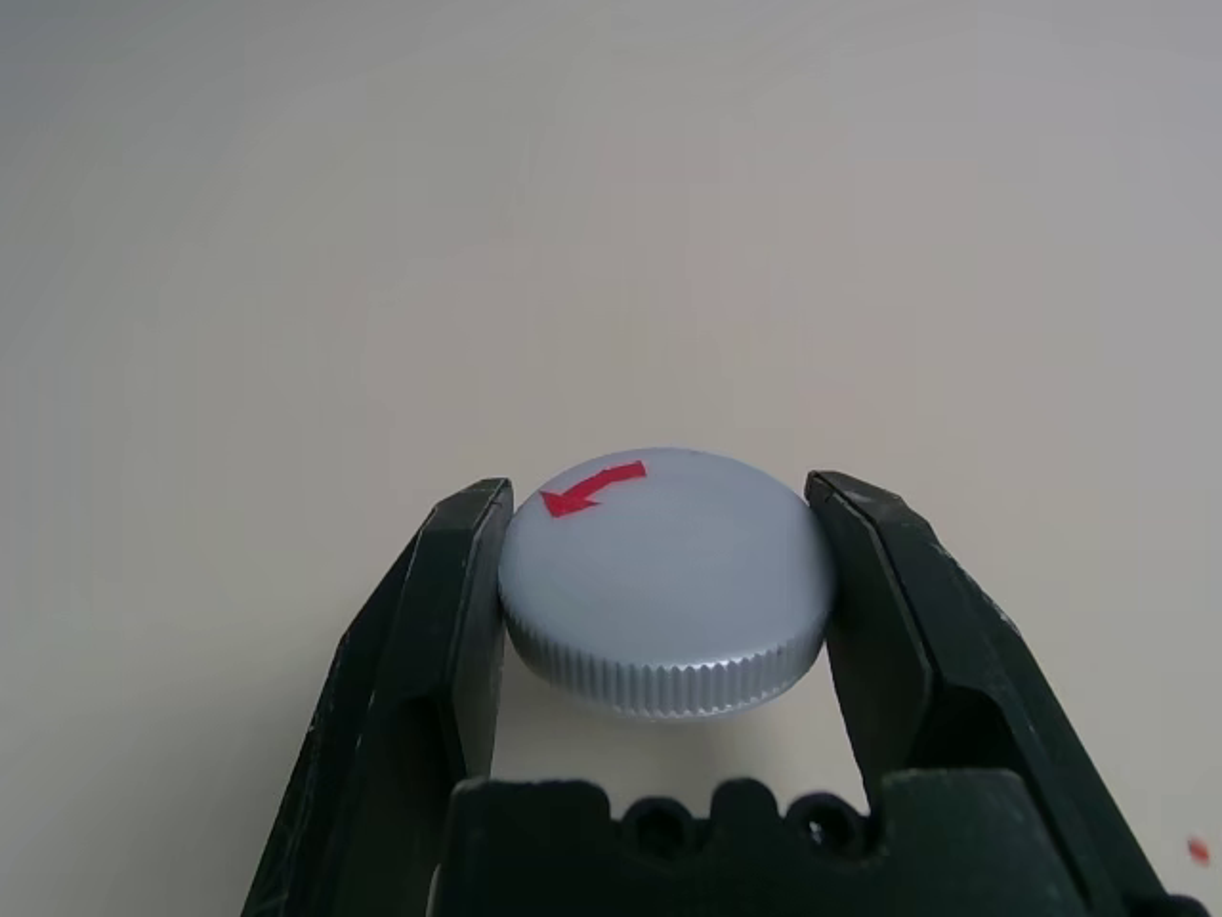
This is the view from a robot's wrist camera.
### 3 cm of clearance, enough for the round grey cap?
Options: Yes | No
No

### Looking at this photo, what's the depth of the round grey cap?
Options: 10.8 cm | 5.4 cm
10.8 cm

